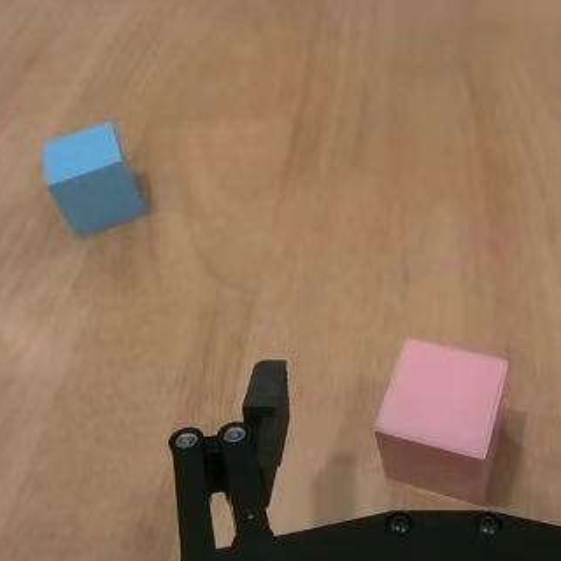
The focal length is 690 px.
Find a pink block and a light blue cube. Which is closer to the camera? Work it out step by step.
Pink block: pixel (440, 412), depth ≈ 18.3 cm
Light blue cube: pixel (90, 177), depth ≈ 27.4 cm
Compare the depths: 18.3 < 27.4
Closer: pink block
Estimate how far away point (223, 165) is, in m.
0.314
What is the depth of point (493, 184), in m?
0.287
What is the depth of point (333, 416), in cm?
21.9
